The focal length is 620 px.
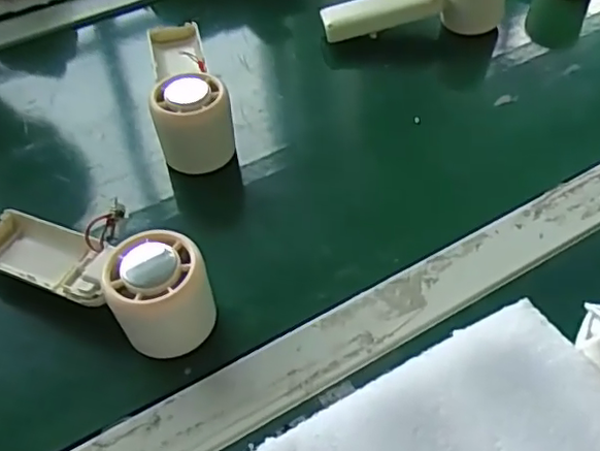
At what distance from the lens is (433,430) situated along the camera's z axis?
0.30 m

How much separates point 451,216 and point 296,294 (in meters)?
0.12

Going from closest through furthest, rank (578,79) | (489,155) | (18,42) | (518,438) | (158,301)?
(518,438), (158,301), (489,155), (578,79), (18,42)

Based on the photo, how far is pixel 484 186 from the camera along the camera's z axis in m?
0.45

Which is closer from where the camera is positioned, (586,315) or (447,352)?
(447,352)

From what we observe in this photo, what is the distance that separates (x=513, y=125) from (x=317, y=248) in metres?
0.20

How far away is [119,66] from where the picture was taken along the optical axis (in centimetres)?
76.5

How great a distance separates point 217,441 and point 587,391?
19.3cm

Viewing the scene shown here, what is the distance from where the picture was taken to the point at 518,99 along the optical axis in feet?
1.66

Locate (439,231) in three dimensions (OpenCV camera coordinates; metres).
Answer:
(0.094, 0.004, 0.414)

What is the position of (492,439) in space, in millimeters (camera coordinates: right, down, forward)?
(93, 103, 295)

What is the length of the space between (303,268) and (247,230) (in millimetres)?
53

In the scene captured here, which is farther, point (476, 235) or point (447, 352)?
point (476, 235)

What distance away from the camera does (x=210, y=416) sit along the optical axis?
337 mm

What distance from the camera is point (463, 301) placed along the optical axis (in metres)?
0.38

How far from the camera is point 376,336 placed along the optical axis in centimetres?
36.2

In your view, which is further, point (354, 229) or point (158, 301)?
point (354, 229)

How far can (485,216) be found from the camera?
1.387 feet

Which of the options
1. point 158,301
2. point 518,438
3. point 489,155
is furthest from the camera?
point 489,155

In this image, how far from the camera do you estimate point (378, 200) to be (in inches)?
17.20

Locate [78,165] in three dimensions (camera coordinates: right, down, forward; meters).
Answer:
(-0.382, -0.103, 1.082)

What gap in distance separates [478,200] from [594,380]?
0.512 ft

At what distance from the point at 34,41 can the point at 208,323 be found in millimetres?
449
